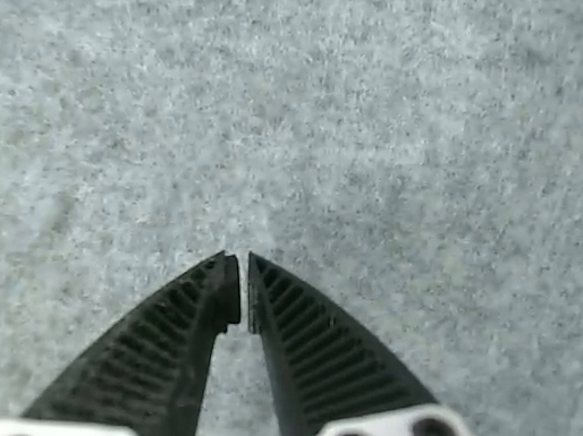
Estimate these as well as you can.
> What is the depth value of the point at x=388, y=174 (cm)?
14.8
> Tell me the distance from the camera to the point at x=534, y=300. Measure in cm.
15.6
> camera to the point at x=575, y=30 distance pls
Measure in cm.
14.9
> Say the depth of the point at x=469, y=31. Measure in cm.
14.6
